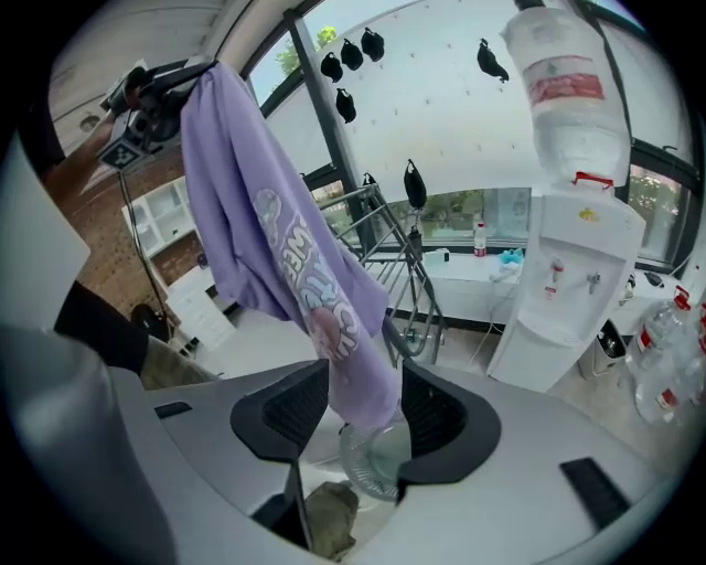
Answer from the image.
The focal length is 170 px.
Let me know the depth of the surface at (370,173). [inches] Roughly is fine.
40 inches
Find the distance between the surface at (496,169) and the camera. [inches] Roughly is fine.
25 inches
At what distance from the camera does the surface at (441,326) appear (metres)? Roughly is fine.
0.93 metres
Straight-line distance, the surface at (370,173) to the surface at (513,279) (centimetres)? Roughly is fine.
106 centimetres
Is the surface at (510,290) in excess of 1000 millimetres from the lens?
no
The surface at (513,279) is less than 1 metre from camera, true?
yes
